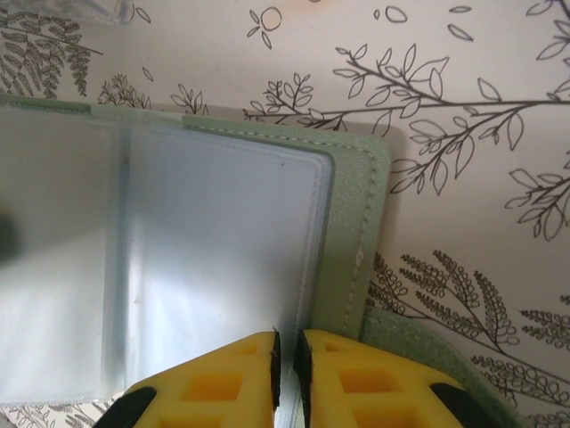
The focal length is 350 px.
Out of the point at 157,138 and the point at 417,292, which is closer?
the point at 417,292

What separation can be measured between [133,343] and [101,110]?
79 millimetres

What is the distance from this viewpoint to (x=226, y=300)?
10.1 centimetres

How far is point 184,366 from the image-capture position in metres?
0.071

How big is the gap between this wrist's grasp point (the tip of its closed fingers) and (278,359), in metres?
0.010

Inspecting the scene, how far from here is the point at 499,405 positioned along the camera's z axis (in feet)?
0.257

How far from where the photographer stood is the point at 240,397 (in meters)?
0.061

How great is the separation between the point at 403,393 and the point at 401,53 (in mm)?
69

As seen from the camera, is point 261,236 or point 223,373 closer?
point 223,373

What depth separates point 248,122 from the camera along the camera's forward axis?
9.3cm

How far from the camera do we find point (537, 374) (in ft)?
0.244

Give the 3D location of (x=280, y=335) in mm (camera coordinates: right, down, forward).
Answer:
(-2, 33, 95)

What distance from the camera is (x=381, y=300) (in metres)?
0.086

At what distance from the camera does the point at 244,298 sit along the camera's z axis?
0.322 feet

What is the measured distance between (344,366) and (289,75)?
69 millimetres

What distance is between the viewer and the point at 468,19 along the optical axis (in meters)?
0.070

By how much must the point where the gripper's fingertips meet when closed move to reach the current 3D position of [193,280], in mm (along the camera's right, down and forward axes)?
(-29, -16, 11)

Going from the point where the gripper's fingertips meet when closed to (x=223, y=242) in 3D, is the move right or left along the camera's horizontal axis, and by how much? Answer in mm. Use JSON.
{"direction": "left", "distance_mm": 19}

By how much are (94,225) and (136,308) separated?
0.030m

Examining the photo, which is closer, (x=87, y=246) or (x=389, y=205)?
(x=389, y=205)

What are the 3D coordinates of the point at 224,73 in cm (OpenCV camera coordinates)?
(-1.7, -3.8, 9.5)

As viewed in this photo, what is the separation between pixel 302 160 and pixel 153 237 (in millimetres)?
54

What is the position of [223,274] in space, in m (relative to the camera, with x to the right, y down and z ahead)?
(-0.019, 0.017, 0.100)

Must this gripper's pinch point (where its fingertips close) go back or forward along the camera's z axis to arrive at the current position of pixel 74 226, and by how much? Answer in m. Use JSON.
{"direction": "forward", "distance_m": 0.019}

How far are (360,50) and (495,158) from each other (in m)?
0.038
